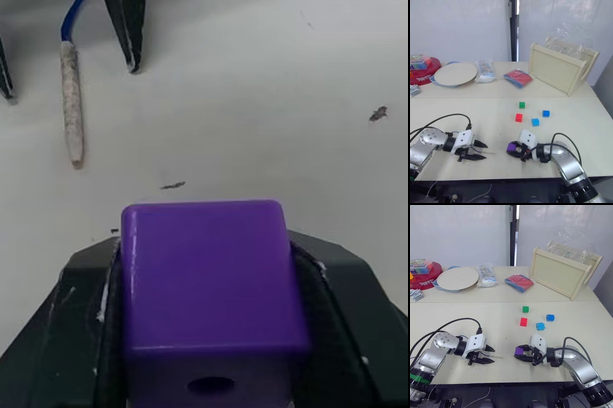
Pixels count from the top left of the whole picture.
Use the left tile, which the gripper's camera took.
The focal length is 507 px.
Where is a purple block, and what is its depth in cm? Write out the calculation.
Position in the image: (210, 303)
Endpoints: (125, 315), (301, 307)
Apparent size = √((301 - 125)² + (315 - 307)²) = 176 px
True size ≈ 2.7 cm
Depth = focal length · true size / apparent size = 507 · 2.7 / 176 = 7.8 cm
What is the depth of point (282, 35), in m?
0.163
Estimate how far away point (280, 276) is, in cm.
7.9
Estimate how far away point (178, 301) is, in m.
0.077
